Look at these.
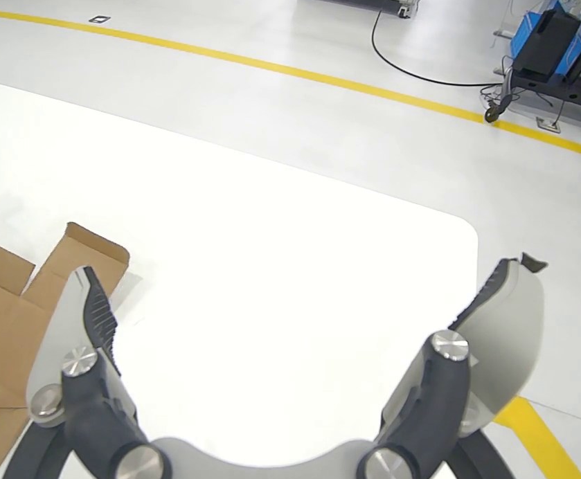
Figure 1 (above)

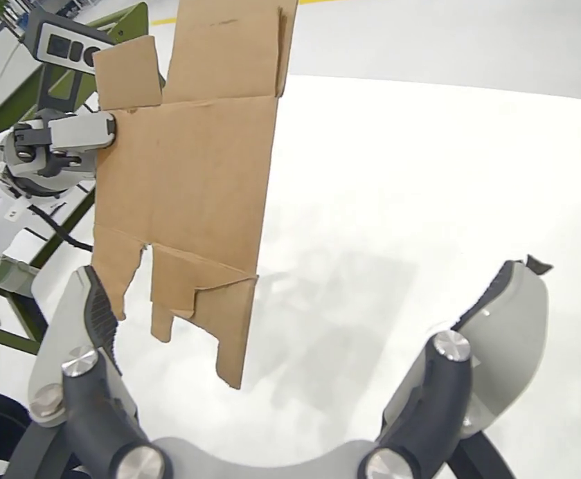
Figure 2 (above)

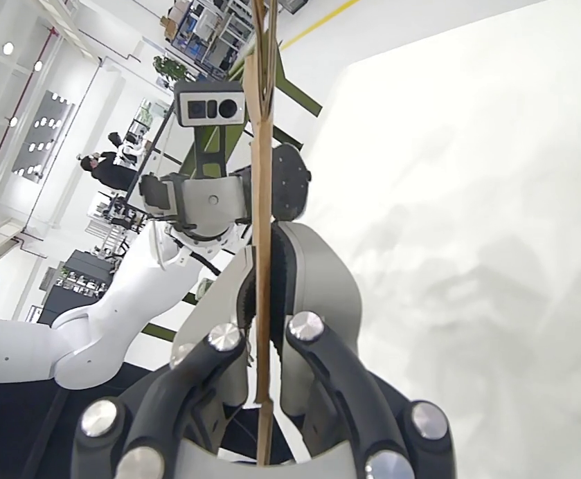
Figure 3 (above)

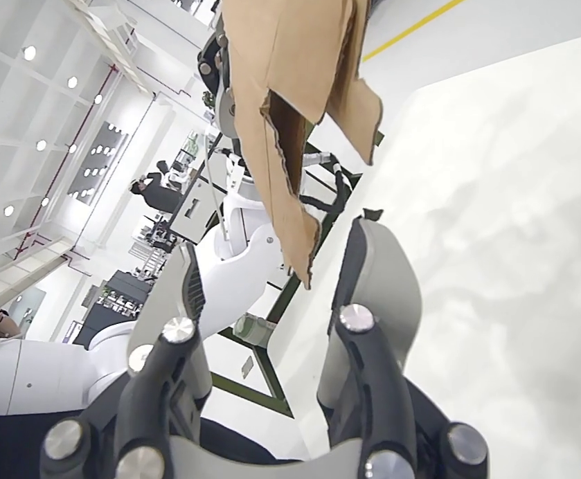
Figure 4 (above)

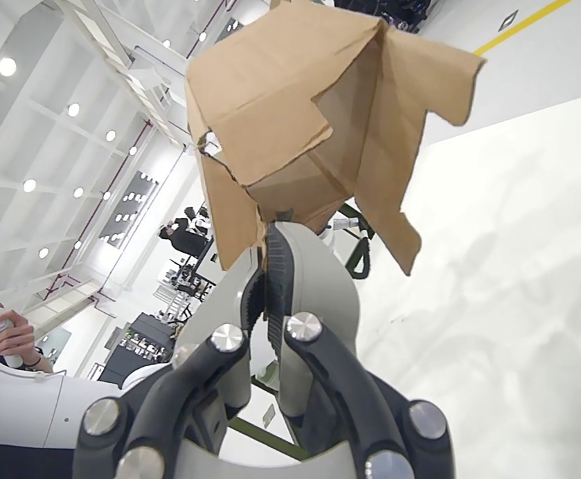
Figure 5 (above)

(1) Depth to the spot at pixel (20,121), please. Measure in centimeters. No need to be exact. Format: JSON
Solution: {"estimate_cm": 360}
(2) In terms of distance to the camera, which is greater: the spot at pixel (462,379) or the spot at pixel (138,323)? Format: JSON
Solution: {"estimate": "spot at pixel (138,323)"}
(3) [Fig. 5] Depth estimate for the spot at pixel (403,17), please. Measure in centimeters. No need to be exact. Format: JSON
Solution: {"estimate_cm": 347}
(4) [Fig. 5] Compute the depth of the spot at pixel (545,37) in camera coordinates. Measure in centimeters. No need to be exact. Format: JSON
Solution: {"estimate_cm": 150}
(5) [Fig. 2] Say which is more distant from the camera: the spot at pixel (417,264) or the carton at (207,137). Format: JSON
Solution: {"estimate": "spot at pixel (417,264)"}
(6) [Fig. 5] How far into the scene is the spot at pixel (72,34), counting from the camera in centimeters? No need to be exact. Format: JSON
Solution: {"estimate_cm": 378}
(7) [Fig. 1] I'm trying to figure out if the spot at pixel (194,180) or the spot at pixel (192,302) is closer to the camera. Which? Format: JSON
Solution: {"estimate": "spot at pixel (192,302)"}
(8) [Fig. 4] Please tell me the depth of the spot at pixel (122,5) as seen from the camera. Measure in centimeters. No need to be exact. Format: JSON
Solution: {"estimate_cm": 423}
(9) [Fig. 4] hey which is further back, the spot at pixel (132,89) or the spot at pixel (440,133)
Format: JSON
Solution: {"estimate": "spot at pixel (132,89)"}
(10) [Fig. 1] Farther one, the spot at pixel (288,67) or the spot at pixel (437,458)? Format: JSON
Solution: {"estimate": "spot at pixel (288,67)"}
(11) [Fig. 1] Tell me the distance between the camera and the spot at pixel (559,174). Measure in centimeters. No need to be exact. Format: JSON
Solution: {"estimate_cm": 152}
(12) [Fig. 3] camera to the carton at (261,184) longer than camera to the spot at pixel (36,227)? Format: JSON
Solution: {"estimate": false}
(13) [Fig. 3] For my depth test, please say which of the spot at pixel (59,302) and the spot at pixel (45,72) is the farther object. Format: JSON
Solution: {"estimate": "spot at pixel (45,72)"}
